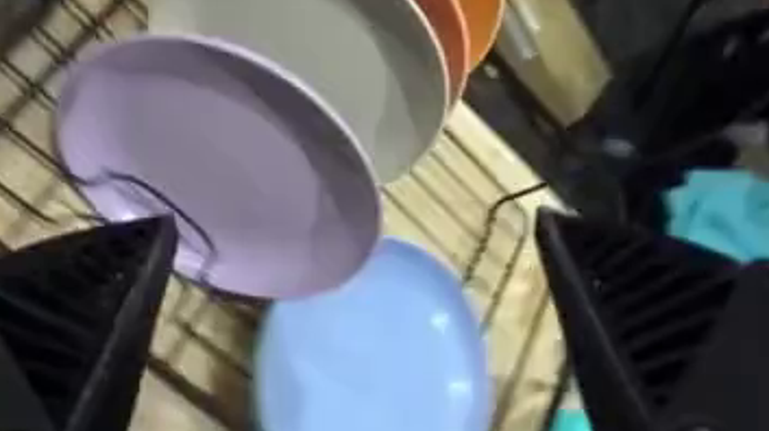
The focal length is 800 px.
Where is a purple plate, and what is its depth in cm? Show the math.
Location: (197, 133)
Edges: (81, 61), (360, 266)
Apparent size = sqrt((360 - 81)**2 + (266 - 61)**2) = 346 px
Real size ~ 16.1 cm
Depth = focal length * real size / apparent size = 800 * 16.1 / 346 = 37.2 cm
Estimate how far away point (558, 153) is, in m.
2.125
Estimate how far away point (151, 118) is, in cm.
38.4
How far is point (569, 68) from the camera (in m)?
2.115
